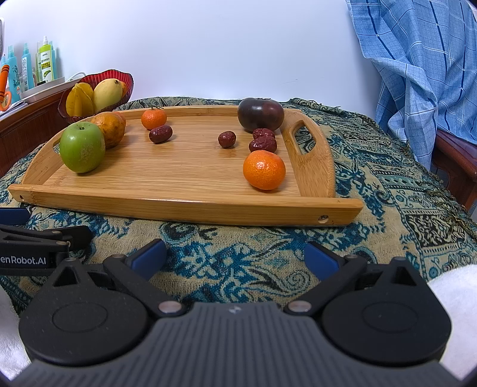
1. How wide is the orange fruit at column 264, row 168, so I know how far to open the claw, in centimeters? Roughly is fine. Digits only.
4
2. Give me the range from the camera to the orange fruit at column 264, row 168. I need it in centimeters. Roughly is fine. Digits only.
18
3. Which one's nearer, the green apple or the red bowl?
green apple
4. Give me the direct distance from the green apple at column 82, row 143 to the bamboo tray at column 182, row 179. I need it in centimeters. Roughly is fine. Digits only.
12
